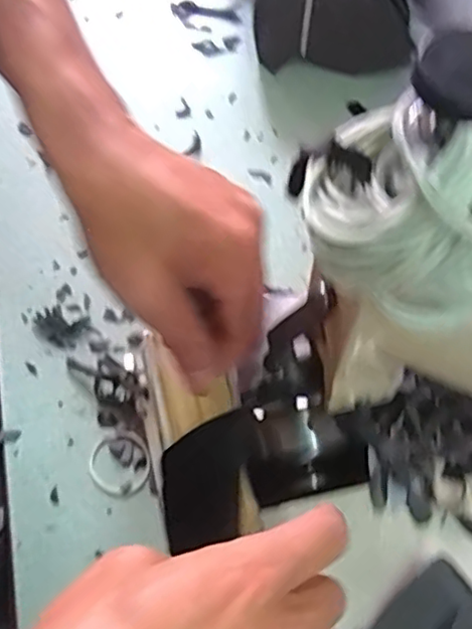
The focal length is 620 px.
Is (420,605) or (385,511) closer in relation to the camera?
(420,605)

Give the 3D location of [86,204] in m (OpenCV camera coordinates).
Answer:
(-0.062, -0.044, 0.283)

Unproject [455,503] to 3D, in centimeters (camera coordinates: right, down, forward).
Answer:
(11.7, 10.0, 30.8)

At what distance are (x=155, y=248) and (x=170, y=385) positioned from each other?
10.1 centimetres

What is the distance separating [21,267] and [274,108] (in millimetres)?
280

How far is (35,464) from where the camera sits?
46.5 cm

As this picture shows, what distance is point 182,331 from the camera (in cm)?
29.6

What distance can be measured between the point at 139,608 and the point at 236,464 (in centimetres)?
16.4

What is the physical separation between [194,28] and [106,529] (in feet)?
1.557

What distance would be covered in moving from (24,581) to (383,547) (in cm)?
26.6

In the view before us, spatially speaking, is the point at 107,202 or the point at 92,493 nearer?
the point at 107,202

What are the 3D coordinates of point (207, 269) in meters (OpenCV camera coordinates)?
(-0.012, -0.018, 0.282)

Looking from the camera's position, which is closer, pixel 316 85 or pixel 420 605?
pixel 420 605

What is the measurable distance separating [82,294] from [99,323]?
0.097ft

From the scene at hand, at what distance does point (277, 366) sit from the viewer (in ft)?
0.956

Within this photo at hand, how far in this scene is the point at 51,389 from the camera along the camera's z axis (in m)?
0.491

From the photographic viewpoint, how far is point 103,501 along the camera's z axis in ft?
1.479

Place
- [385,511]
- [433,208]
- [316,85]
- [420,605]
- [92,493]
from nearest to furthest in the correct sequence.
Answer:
[433,208]
[420,605]
[385,511]
[92,493]
[316,85]

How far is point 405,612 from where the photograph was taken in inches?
10.94

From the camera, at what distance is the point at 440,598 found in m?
0.276

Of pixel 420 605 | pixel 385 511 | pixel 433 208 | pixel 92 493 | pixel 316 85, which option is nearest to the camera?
pixel 433 208

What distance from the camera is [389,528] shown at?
302 millimetres

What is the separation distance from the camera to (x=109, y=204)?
0.277 m
